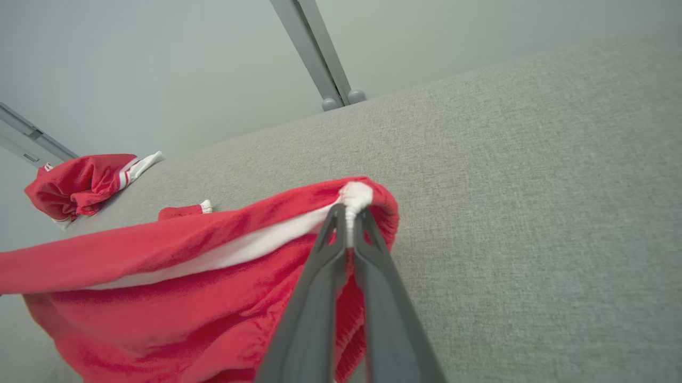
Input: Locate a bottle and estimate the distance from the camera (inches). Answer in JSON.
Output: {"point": null, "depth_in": null}
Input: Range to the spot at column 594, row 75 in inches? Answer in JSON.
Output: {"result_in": 8.3}
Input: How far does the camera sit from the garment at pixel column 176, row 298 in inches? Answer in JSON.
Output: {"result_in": 5.6}
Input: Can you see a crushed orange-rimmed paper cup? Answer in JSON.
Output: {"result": false}
